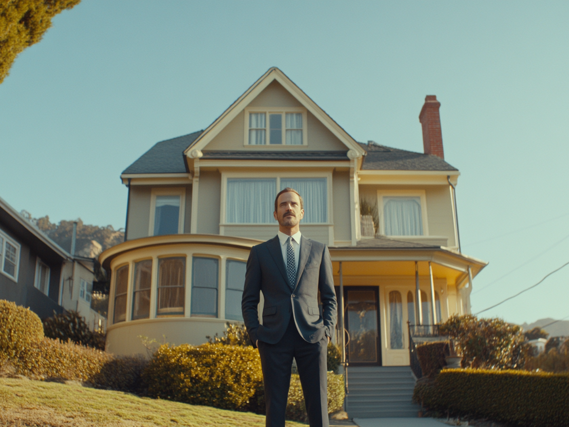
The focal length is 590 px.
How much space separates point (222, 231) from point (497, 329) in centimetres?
847

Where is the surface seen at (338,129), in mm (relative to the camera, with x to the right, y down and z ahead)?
(1733, -2669, 18981)

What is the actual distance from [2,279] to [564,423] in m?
15.4

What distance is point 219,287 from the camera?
15.4 meters

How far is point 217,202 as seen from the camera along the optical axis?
18939mm

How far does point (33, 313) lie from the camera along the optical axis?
11.8 metres

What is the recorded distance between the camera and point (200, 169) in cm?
1894

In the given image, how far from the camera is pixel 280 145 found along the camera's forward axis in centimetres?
1930

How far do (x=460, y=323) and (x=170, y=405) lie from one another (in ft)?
25.0

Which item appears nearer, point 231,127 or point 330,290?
point 330,290

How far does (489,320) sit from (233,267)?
6.56 metres

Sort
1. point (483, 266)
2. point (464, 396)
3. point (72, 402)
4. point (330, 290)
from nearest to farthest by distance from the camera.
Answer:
point (330, 290) < point (72, 402) < point (464, 396) < point (483, 266)

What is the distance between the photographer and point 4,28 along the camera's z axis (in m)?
8.94

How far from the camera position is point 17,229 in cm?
1841

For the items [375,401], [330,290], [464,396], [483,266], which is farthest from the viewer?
[483,266]

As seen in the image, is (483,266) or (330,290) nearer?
(330,290)

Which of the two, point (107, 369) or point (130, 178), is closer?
point (107, 369)

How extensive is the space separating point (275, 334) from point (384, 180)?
16.4 m

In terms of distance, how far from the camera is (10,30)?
29.8ft

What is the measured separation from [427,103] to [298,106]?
5724 millimetres

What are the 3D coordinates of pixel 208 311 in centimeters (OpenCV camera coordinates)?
(-197, 256, 1549)

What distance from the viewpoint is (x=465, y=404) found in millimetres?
11524

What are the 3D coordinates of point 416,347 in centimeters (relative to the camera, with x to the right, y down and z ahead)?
(317, 320, 1423)
